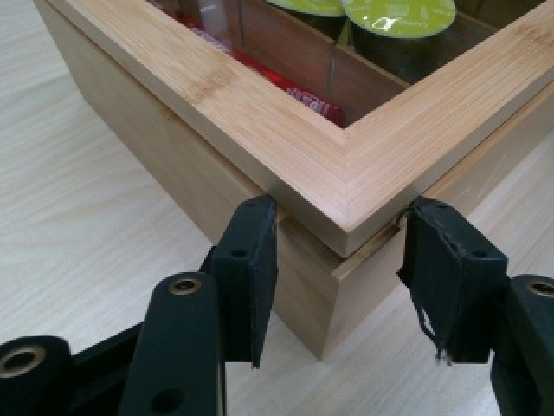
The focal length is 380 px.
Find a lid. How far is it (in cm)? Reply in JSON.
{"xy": [404, 19], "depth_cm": 17.1}
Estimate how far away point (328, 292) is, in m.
0.10
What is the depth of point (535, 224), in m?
0.20
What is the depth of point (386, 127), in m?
0.10
